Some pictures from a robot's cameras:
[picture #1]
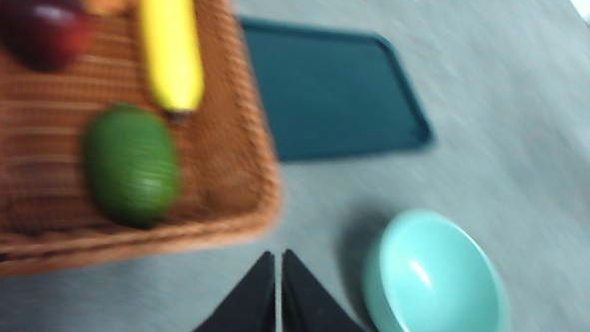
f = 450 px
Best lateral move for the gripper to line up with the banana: left.
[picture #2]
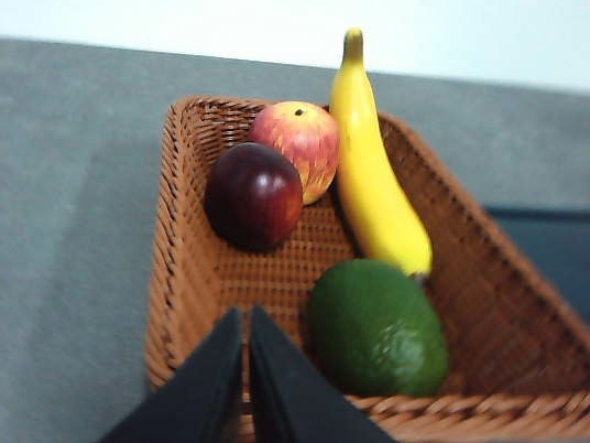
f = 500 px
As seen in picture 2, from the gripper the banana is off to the right.
